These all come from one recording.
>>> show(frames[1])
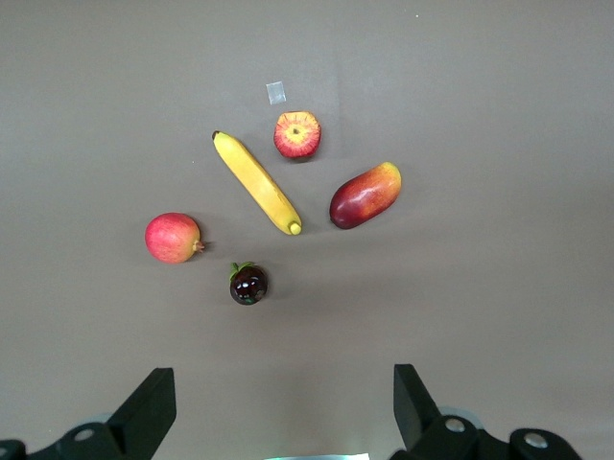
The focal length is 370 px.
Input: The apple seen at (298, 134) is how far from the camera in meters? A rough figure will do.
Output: 0.51 m
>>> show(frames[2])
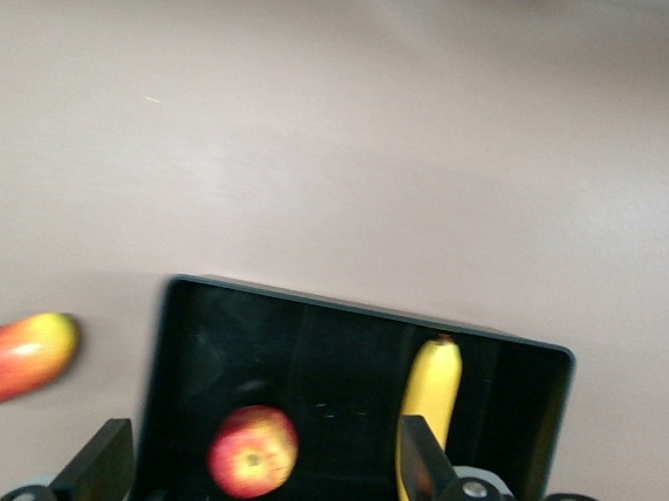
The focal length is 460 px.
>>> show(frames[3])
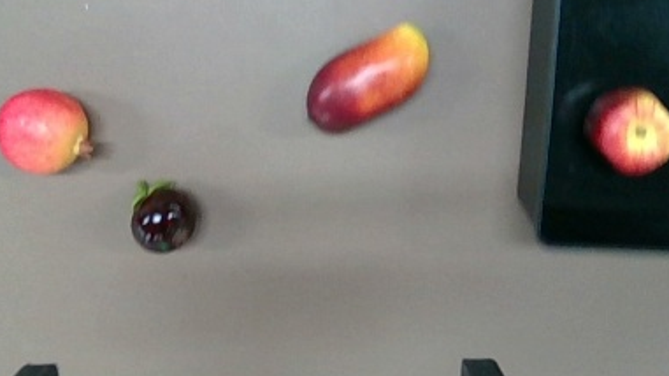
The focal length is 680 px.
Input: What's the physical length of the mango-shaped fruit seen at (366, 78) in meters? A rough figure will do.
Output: 0.12 m
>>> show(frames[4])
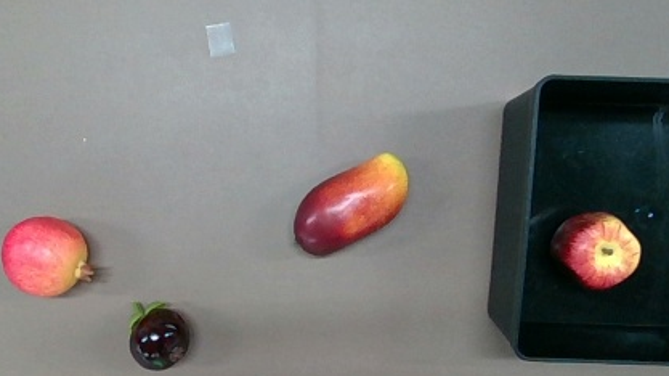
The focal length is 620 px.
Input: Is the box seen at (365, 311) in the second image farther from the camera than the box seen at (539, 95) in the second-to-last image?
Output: no
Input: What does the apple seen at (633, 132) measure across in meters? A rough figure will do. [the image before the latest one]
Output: 0.07 m
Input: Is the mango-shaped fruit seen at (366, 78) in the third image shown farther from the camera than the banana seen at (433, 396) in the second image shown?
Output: yes
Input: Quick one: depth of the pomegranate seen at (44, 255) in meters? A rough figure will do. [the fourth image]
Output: 0.57 m
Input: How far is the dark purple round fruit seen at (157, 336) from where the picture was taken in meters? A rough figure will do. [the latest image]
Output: 0.59 m
